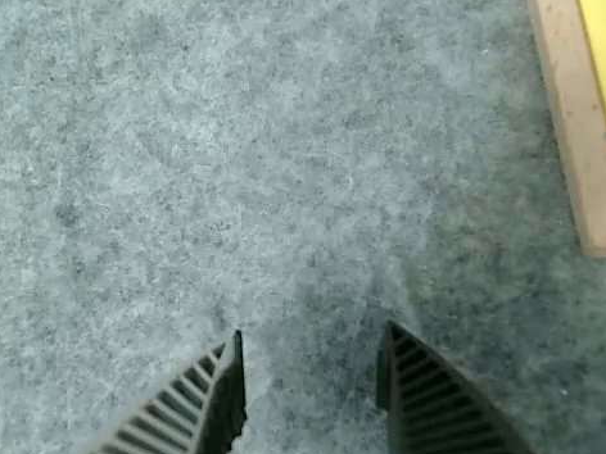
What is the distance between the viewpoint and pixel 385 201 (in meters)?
0.15

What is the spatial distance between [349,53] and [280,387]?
93mm

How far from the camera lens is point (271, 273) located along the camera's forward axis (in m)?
0.16

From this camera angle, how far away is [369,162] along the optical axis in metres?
0.16

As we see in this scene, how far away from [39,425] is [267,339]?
69 millimetres

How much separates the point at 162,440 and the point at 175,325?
6.5 cm

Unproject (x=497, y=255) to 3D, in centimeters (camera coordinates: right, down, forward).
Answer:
(4.9, 0.7, 14.9)

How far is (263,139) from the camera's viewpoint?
164mm

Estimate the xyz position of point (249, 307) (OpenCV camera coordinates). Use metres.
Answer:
(-0.014, 0.022, 0.156)

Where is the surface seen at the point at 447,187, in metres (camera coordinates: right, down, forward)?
(0.038, -0.010, 0.154)

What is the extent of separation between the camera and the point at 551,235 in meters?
0.15

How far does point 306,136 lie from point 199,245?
0.04 metres

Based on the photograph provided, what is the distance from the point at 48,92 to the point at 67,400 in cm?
9.1

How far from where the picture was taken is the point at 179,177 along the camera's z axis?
16.5 centimetres

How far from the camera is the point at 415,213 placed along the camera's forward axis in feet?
0.51

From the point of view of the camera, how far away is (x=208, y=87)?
6.64 inches

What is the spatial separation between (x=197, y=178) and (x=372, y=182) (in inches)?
1.93

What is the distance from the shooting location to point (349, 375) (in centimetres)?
15.0
